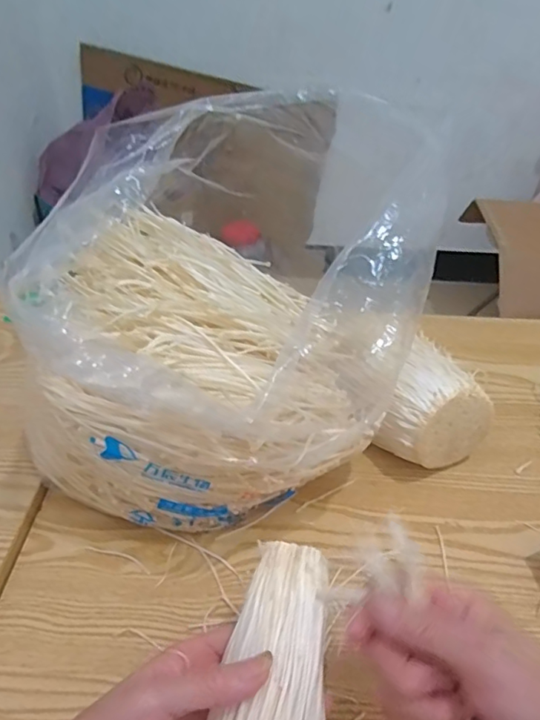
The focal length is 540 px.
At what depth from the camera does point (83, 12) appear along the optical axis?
1662mm

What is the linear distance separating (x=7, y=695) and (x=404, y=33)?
76.89 inches

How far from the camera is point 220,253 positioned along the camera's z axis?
0.43 m

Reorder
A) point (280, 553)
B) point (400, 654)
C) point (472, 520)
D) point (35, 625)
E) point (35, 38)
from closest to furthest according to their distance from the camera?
1. point (400, 654)
2. point (280, 553)
3. point (35, 625)
4. point (472, 520)
5. point (35, 38)

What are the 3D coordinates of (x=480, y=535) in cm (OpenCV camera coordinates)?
(16.3, 13.6, 39.8)

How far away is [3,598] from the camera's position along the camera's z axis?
0.36 meters

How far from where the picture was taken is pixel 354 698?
12.06 inches

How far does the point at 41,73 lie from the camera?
1.60 m

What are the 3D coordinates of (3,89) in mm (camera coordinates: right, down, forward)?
(-685, -689, 1494)

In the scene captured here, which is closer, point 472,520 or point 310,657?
point 310,657

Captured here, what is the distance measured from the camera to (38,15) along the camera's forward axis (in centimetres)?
153.8

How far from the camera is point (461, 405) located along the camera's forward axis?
414mm

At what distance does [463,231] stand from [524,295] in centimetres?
74.9

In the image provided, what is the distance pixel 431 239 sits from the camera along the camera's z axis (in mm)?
2159

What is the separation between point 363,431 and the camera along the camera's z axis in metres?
0.39

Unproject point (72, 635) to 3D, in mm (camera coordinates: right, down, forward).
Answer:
(-129, 180, 337)

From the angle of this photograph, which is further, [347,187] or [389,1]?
[347,187]

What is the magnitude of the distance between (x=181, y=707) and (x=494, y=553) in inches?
10.32

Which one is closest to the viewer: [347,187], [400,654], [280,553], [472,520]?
[400,654]

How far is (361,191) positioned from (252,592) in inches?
77.73

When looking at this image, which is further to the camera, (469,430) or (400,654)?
(469,430)

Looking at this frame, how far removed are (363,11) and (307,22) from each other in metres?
0.17

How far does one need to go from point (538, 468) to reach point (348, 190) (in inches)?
69.26
